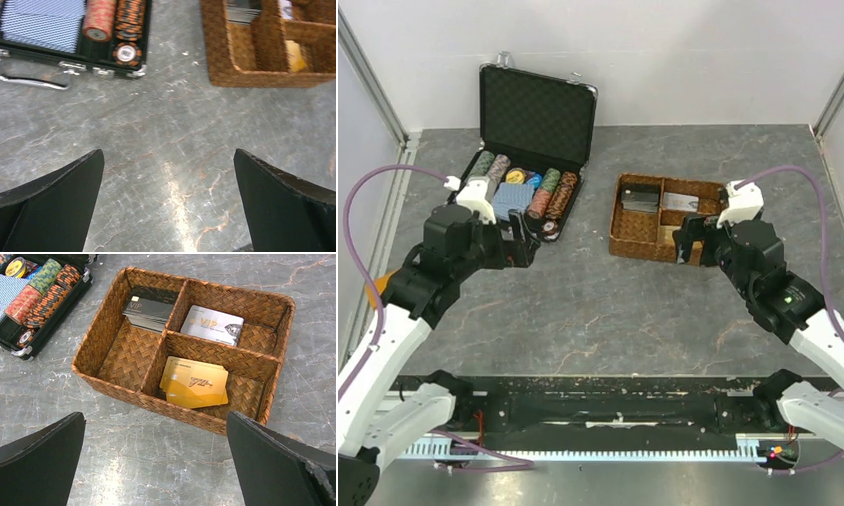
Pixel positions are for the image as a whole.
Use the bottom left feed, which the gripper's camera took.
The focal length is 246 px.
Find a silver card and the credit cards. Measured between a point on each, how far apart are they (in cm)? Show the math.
Silver card: at (213, 325), depth: about 38.3 cm
Credit cards: at (196, 383), depth: about 35.5 cm
Difference across the image: about 9.6 cm
Depth difference = 38.3 - 35.5 = 2.8 cm
Straight-line distance = sqrt(difference across the image^2 + depth difference^2) = sqrt(9.6^2 + 2.8^2) = 10.0 cm
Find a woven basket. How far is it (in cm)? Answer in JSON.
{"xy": [190, 411], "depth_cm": 28.6}
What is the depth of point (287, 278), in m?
0.42
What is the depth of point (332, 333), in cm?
37.3
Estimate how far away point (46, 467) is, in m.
0.10
